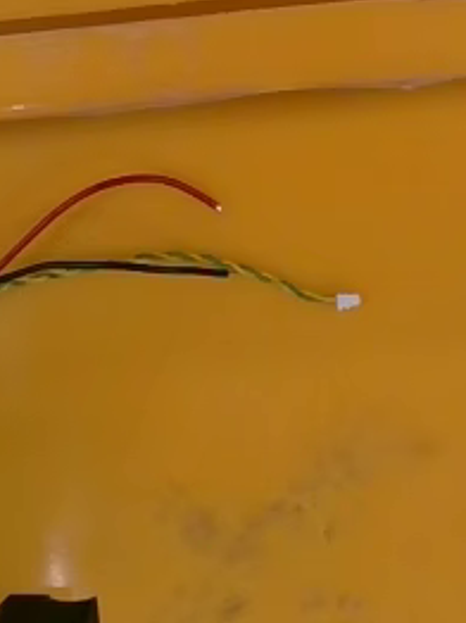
the surface at (172, 357) observed depth - 26.1 cm
camera-to-surface at (274, 552) distance - 28.3 cm
depth of the surface at (172, 621) - 29.4 cm
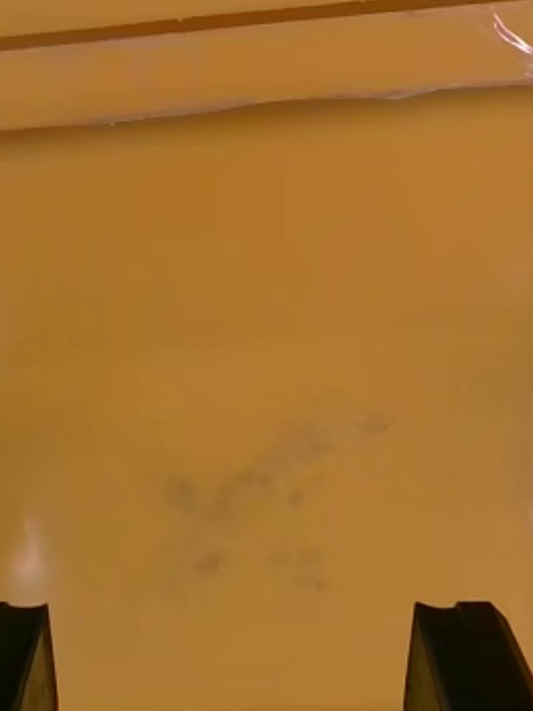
the surface at (347, 709) observed depth - 31.3 cm
camera-to-surface at (80, 335) distance - 24.3 cm
depth of the surface at (211, 189) - 22.5 cm
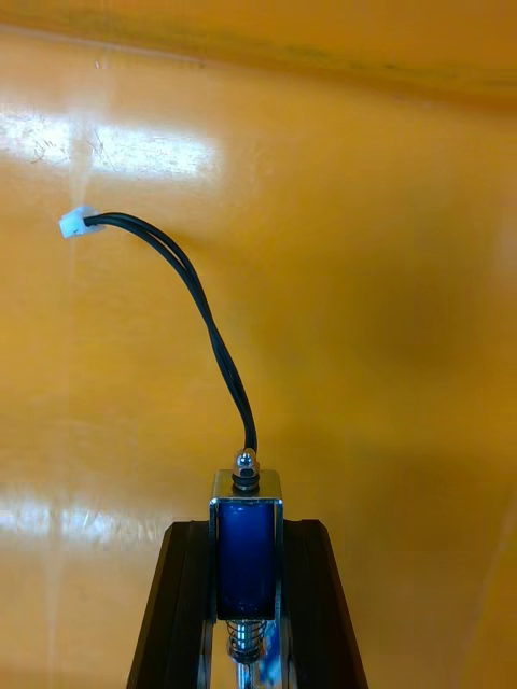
the surface at (72, 411) observed depth - 13.2 cm
camera-to-surface at (119, 114) distance - 11.2 cm
depth of the surface at (140, 511) - 14.1 cm
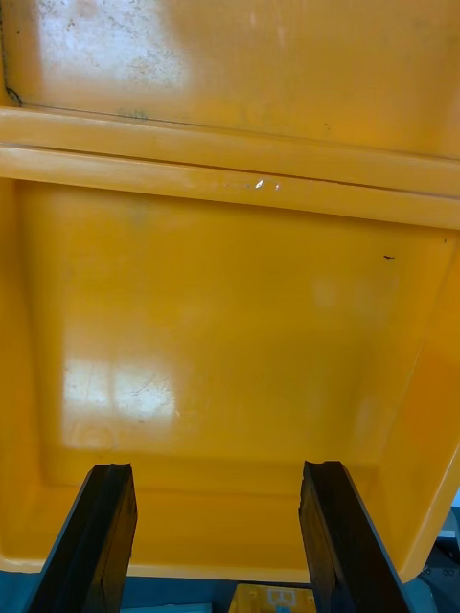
the surface at (358, 147) observed depth - 23.9 cm
camera-to-surface at (416, 404) distance - 29.8 cm
depth of the surface at (197, 553) - 30.9 cm
